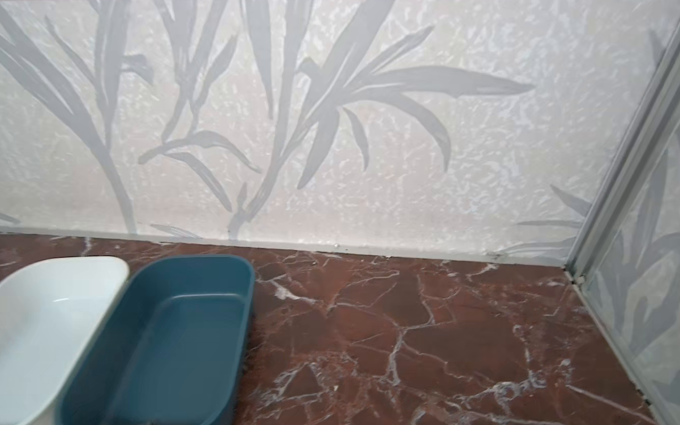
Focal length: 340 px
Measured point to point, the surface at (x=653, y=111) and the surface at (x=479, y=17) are 25.0 centimetres apart.
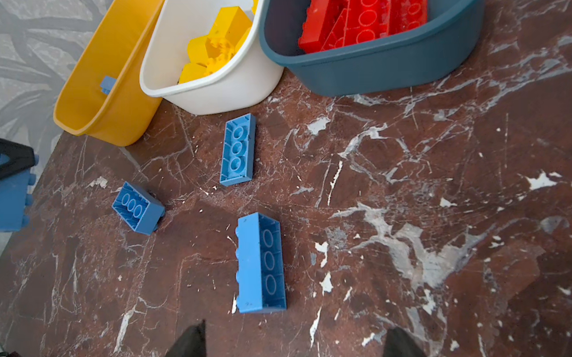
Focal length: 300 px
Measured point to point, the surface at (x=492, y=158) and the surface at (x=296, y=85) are 17.7 centimetres apart.
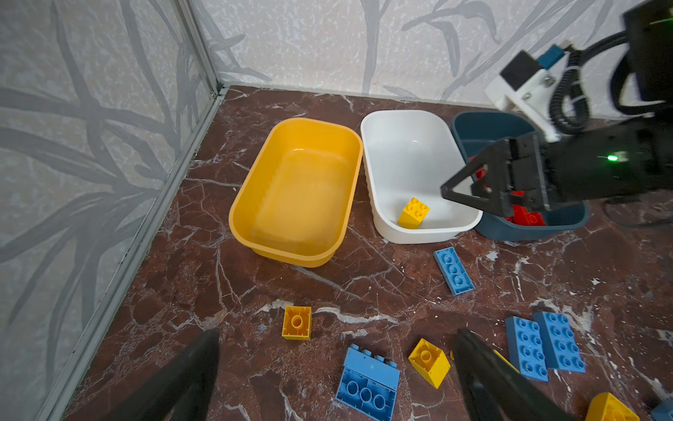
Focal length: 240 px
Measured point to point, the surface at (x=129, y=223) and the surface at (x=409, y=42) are 65.1 centimetres apart.
